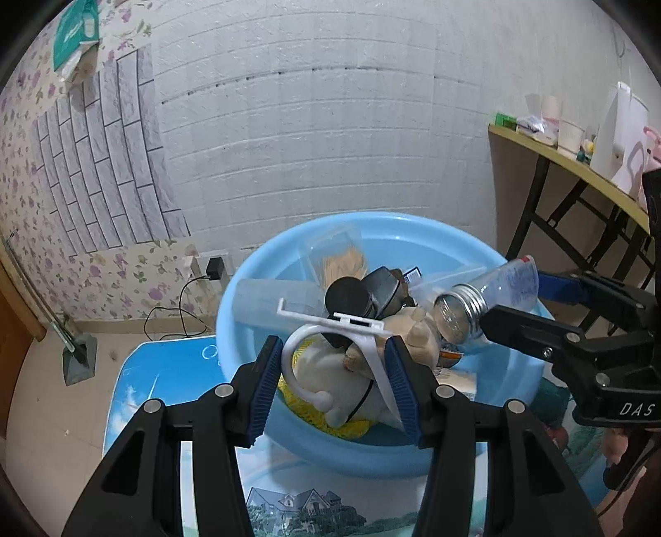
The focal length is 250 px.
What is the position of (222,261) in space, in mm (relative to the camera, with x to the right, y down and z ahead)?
(-338, -46, 728)

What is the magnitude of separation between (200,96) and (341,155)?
0.388 metres

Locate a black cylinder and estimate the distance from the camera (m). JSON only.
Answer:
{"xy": [346, 295], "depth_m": 0.127}

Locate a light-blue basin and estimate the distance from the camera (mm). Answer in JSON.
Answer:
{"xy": [512, 367], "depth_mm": 134}

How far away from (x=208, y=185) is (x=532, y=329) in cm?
69.6

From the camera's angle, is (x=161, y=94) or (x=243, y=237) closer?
(x=161, y=94)

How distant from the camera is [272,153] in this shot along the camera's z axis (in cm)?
55.6

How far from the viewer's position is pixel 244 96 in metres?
0.449

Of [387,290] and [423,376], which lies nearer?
[423,376]

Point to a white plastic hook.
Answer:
(314, 330)

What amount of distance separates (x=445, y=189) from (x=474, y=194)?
4.40 inches

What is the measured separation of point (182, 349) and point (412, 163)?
0.656 m

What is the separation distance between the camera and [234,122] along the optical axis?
1.596ft

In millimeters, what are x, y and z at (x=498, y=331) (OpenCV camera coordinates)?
(78, 26, 99)

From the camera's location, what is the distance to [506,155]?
0.589 m

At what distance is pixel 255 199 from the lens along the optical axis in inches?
24.73

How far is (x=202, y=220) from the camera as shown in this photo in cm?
64.2

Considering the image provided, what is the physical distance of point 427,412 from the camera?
0.219ft

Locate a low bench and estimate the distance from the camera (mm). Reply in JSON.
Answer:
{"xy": [157, 371], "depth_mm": 226}

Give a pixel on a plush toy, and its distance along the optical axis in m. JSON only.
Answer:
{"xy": [331, 371], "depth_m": 0.143}

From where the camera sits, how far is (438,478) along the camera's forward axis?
0.042 meters

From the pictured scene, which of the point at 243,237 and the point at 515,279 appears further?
the point at 243,237
